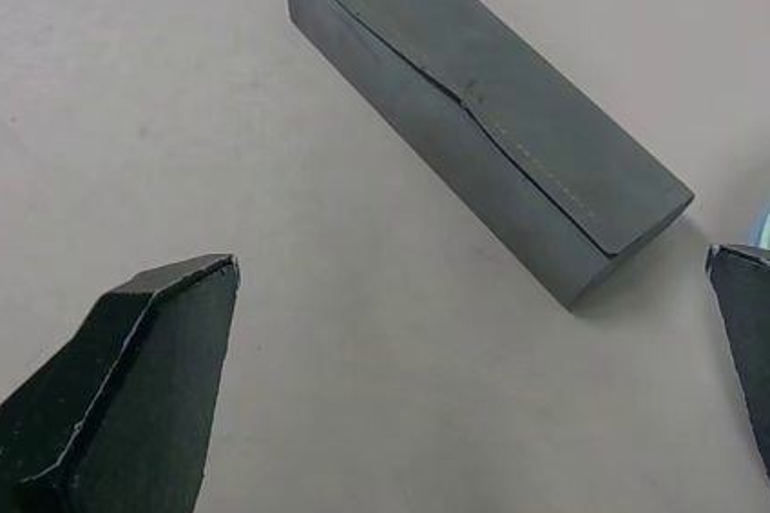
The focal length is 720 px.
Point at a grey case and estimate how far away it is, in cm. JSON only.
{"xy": [531, 154], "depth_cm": 21.8}
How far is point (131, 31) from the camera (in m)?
0.26
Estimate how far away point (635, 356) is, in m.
0.21
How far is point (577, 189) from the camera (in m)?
0.21
